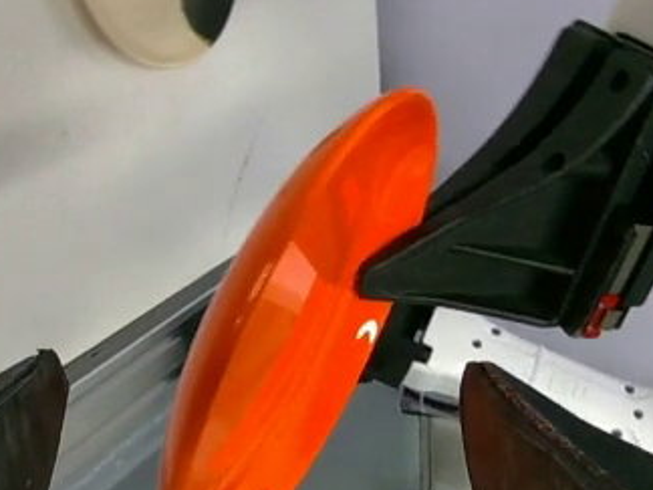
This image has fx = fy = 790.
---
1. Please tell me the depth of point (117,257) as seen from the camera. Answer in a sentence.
That's 510 millimeters.
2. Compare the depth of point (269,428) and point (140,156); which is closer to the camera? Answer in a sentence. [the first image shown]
That would be point (269,428).
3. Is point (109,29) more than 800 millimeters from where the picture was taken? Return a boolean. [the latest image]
False
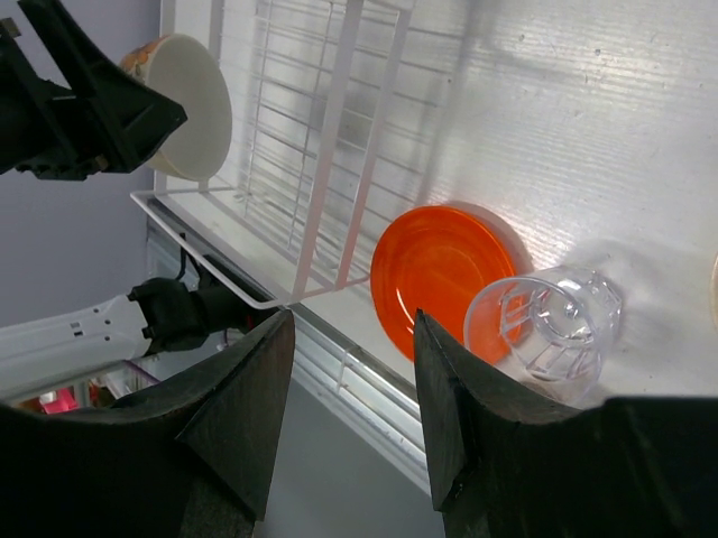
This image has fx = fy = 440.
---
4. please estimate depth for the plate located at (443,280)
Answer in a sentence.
I'd estimate 392 millimeters.
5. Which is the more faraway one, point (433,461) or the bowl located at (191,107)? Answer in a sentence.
That would be the bowl located at (191,107).
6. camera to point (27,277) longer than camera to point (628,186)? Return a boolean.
True
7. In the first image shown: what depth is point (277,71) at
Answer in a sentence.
Its depth is about 637 millimeters.
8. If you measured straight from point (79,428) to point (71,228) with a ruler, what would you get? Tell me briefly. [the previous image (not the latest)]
About 131 millimeters apart.
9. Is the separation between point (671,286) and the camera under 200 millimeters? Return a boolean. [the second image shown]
False
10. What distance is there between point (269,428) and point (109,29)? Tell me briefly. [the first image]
Roughly 305 millimeters in a straight line.
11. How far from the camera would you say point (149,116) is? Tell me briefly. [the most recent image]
306 millimeters from the camera.
